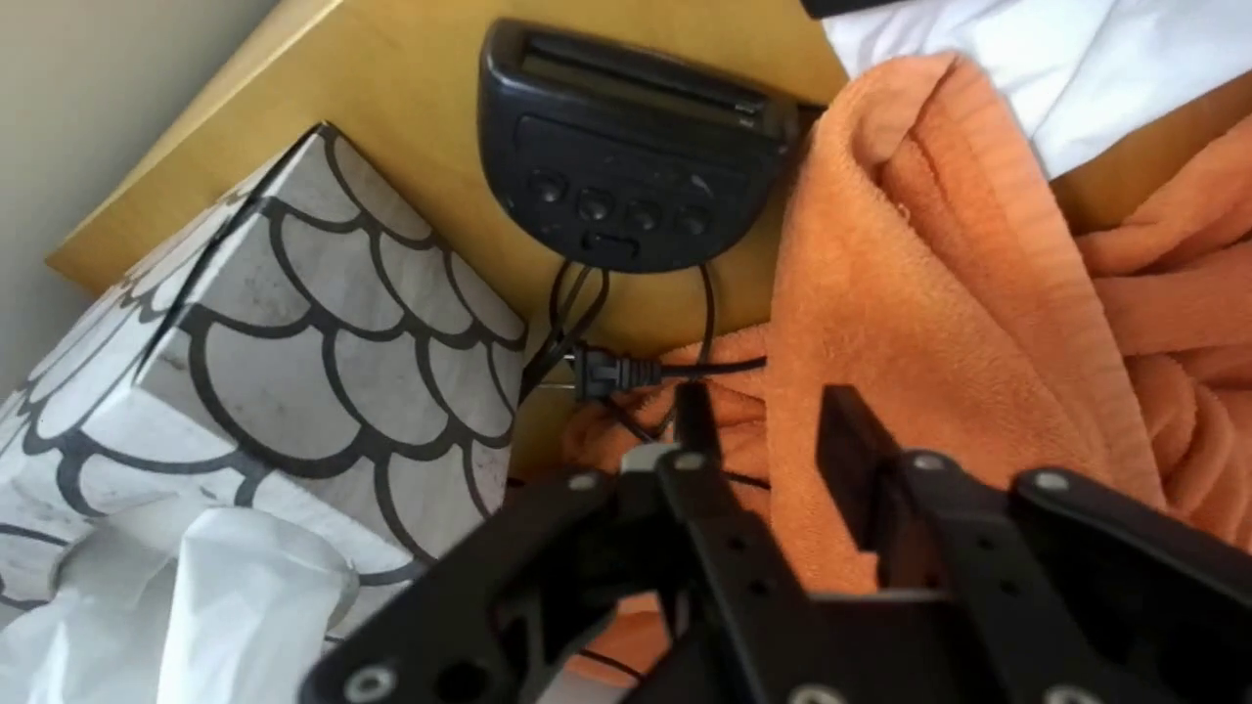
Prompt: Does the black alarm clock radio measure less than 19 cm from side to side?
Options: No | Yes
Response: Yes

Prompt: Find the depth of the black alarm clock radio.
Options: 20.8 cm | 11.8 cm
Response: 20.8 cm

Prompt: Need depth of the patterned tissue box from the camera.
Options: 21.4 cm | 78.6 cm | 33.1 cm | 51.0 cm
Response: 21.4 cm

